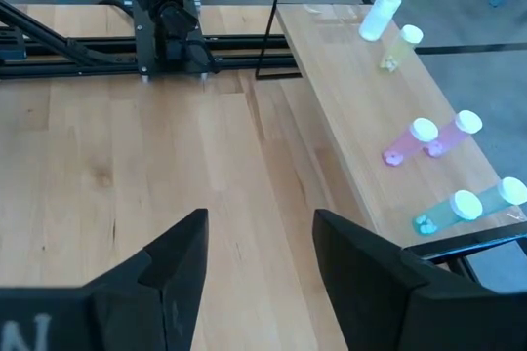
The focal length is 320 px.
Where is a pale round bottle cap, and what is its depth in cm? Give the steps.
Location: (466, 205)
Endpoints: (456, 192), (475, 217)
Apparent size = √((475 - 456)² + (217 - 192)²) = 31 px
Actual size ≈ 2.7 cm
Depth = focal length × actual size / apparent size = 320 × 2.7 / 31 = 27.9 cm
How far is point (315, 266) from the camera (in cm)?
45.0
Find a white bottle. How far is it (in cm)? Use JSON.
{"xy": [371, 22], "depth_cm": 46.1}
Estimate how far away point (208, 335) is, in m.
0.39
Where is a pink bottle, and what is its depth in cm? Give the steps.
Location: (421, 133)
Endpoints: (383, 160), (432, 123)
Apparent size = √((432 - 383)² + (160 - 123)²) = 61 px
Actual size ≈ 6.5 cm
Depth = focal length × actual size / apparent size = 320 × 6.5 / 61 = 34.1 cm
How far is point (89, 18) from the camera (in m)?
0.62
